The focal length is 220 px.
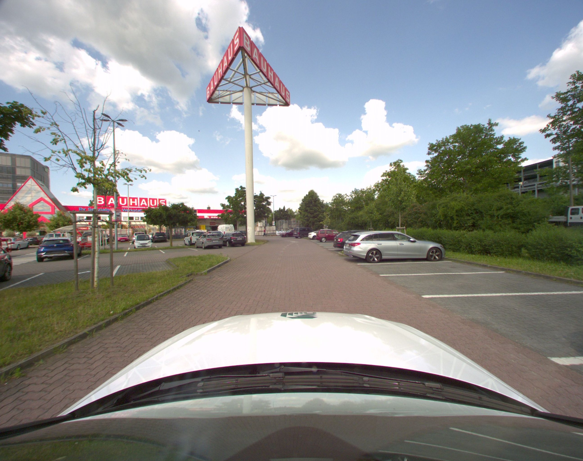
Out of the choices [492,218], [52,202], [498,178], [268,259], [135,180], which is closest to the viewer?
[135,180]

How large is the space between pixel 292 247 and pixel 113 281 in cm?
1422

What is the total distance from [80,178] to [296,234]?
3520 centimetres

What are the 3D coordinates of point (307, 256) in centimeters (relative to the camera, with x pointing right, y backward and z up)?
(66, -1254, -157)

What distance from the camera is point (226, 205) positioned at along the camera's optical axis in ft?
91.2

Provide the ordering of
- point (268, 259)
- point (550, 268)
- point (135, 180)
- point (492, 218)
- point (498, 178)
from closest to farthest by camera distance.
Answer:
point (135, 180) → point (550, 268) → point (268, 259) → point (492, 218) → point (498, 178)

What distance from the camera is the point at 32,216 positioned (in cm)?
2802

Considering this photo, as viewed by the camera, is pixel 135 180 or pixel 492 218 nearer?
pixel 135 180

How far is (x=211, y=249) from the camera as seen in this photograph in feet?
67.5

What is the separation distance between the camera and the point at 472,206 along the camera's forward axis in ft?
51.3

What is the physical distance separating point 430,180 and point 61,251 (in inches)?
1372

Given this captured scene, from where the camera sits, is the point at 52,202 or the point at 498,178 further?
the point at 52,202

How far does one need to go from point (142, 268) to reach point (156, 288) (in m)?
5.76

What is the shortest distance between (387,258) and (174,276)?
8.60 meters

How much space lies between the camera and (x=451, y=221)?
1601 cm

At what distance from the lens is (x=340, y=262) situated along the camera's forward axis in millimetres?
10293

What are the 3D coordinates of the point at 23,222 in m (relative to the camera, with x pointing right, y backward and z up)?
(-34.02, -27.22, 0.80)

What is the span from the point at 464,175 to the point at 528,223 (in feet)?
46.9

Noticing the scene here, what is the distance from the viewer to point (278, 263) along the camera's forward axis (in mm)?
10293

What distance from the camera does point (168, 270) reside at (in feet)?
26.7

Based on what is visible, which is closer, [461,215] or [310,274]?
[310,274]

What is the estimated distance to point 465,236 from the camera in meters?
11.6

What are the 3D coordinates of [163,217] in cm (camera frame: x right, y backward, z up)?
(-1296, -2142, 115)
